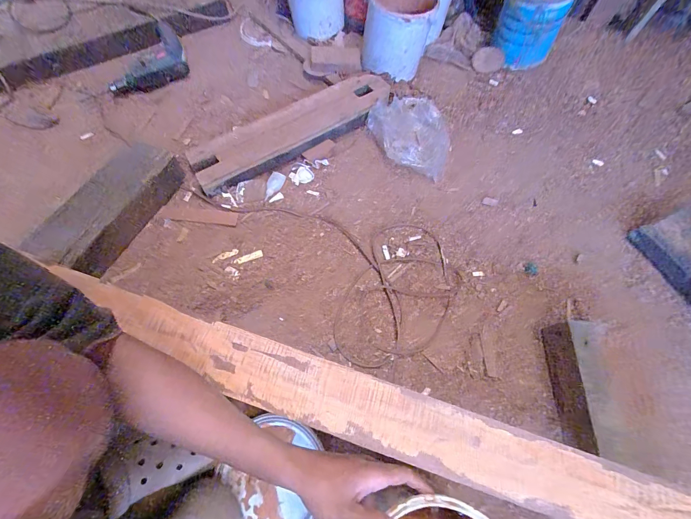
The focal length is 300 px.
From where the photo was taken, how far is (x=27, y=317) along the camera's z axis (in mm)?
252

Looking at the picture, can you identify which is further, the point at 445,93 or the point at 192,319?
the point at 445,93

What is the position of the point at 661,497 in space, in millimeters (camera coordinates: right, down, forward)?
(347, 261, 332)

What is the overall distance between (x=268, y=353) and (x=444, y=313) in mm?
373

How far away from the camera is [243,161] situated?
0.735m

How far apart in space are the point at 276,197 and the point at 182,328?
40.8 centimetres

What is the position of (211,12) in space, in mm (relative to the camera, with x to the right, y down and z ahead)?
(-476, -878, 1075)

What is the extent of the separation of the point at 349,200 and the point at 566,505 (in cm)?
60.7

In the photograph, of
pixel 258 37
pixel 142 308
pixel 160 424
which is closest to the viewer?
pixel 160 424

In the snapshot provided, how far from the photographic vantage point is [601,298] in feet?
2.079

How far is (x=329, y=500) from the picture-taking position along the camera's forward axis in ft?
0.977

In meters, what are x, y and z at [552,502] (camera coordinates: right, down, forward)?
(0.223, 0.262, 0.327)

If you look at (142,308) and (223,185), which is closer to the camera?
(142,308)

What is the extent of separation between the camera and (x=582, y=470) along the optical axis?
13.39 inches

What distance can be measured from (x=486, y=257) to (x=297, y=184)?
471 millimetres

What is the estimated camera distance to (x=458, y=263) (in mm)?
659

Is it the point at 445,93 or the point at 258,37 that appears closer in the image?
the point at 445,93

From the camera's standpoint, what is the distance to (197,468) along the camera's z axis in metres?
0.429

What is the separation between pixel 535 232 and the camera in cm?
69.6

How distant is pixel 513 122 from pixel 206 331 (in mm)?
907

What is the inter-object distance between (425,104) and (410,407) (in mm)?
751

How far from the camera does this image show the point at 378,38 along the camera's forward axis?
0.879m

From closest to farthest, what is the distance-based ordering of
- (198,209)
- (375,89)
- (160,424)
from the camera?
1. (160,424)
2. (198,209)
3. (375,89)
